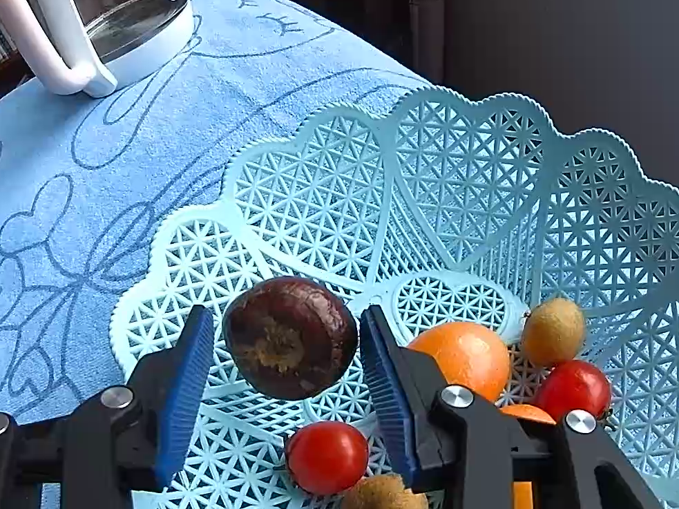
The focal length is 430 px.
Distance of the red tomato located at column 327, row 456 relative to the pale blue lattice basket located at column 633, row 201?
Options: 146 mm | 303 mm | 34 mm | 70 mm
146 mm
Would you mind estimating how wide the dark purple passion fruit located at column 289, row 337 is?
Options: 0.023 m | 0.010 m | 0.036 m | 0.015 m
0.036 m
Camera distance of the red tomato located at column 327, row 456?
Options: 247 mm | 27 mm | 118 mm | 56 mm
118 mm
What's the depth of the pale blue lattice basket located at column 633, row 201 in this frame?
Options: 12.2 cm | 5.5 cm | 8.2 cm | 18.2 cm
12.2 cm
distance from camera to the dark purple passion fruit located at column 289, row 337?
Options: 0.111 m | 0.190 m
0.111 m
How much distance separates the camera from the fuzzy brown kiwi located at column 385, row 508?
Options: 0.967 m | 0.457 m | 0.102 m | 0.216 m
0.102 m
